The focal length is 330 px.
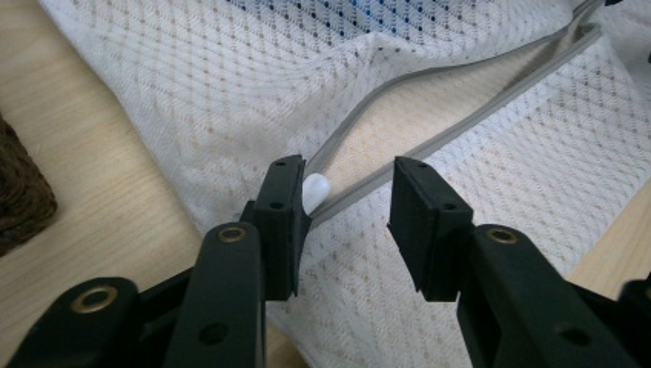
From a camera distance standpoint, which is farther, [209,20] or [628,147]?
[628,147]

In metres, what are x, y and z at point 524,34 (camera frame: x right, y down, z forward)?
(0.108, -0.081, 0.178)

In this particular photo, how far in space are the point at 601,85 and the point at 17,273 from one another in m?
0.281

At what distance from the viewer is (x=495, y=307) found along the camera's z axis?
6.0 cm

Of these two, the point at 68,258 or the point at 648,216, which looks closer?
the point at 68,258

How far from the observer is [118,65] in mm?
127

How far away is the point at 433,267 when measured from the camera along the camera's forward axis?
7.9cm

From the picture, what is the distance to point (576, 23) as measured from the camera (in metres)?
0.209

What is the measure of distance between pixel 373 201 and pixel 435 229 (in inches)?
2.09

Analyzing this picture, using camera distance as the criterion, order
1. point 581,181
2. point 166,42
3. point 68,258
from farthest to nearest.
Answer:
point 581,181 → point 166,42 → point 68,258

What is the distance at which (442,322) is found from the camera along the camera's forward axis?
0.116 metres

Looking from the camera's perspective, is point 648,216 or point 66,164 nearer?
point 66,164

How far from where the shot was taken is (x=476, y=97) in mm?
168

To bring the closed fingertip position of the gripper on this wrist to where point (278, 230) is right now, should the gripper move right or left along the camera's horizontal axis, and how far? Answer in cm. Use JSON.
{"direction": "left", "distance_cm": 2.1}

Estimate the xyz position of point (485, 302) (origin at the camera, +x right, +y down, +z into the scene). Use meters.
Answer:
(0.034, 0.025, 0.069)

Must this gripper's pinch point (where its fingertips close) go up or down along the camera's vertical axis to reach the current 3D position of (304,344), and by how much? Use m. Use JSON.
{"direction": "down", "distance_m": 0.045}

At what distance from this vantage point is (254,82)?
0.448 feet

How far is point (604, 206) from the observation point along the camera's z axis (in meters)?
0.156

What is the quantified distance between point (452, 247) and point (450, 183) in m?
0.071

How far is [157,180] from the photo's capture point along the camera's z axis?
119 mm

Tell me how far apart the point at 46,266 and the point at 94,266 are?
0.043ft

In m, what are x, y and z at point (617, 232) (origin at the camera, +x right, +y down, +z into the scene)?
(0.137, 0.023, 0.154)

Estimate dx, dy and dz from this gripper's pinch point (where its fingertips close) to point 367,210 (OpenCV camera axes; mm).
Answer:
(6, 4, 14)

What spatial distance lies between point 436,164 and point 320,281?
0.237ft

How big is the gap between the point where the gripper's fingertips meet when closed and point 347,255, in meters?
0.020

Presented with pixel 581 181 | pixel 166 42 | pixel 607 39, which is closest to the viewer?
pixel 166 42

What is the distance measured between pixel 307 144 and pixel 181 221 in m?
0.055
